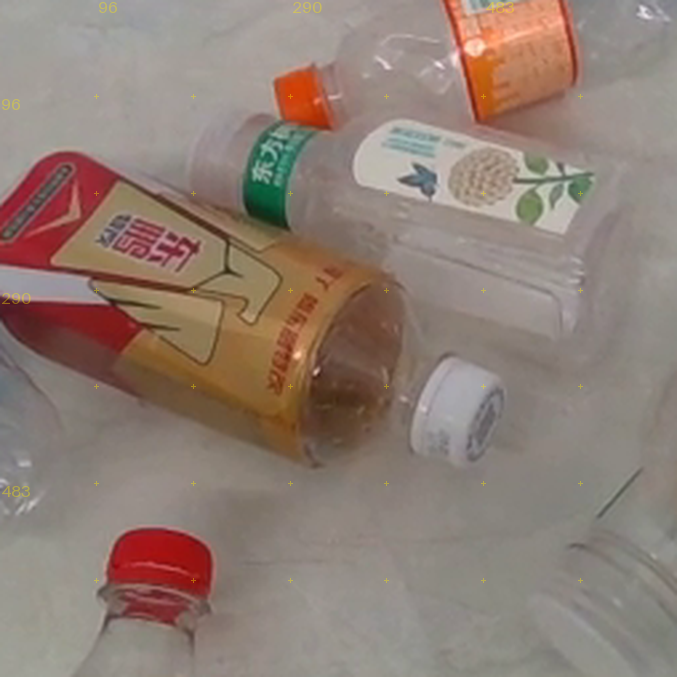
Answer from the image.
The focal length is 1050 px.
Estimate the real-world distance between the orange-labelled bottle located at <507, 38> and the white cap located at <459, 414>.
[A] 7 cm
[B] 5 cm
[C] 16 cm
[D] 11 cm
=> C
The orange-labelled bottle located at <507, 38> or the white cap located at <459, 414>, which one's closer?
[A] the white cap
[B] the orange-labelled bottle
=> A
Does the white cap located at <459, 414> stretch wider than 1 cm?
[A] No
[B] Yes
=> B
